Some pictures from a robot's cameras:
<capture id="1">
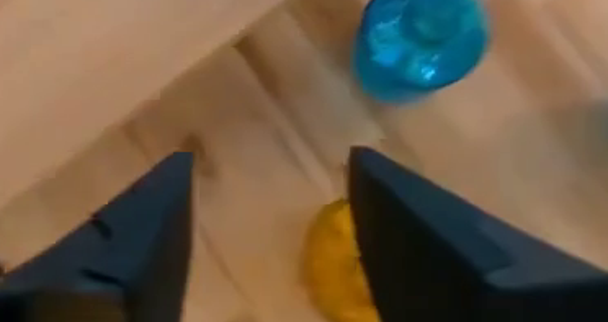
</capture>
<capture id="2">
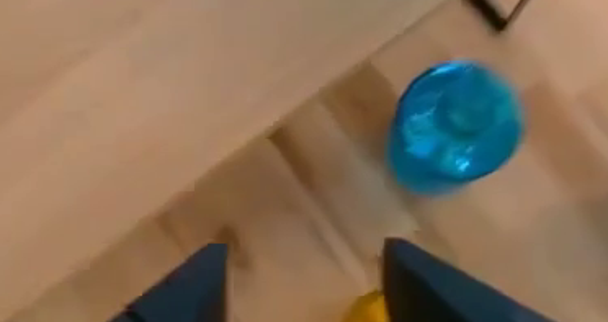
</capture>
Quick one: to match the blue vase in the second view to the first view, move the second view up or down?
up

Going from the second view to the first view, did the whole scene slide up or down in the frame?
up

